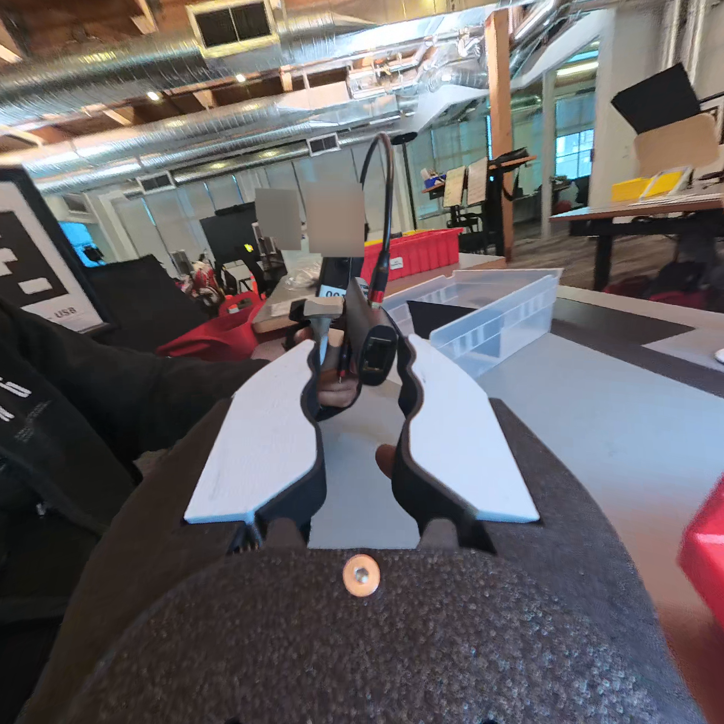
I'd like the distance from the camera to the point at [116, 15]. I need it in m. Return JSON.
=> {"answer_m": 2.85}
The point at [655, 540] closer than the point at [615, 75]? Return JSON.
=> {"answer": true}
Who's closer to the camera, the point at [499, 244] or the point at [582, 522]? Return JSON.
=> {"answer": "point at [582, 522]"}
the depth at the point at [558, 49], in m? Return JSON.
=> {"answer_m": 4.18}
